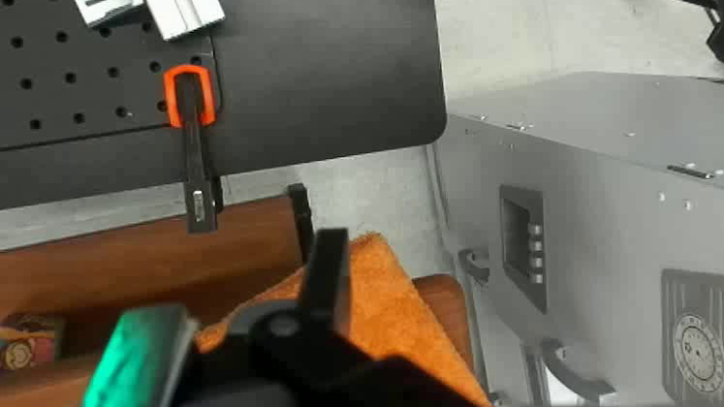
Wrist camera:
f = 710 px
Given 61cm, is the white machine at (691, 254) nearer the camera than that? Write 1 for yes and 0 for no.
1
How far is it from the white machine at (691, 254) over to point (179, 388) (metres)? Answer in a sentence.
The estimated distance from point (179, 388) to the white machine at (691, 254) is 0.456m.
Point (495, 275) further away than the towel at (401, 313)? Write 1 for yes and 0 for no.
1
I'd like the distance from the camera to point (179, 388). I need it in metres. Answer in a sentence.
The distance between the lens and point (179, 388) is 0.103m.
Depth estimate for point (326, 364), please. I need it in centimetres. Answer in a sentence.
Point (326, 364) is at a depth of 10.5cm.
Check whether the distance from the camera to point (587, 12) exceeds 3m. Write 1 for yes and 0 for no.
0
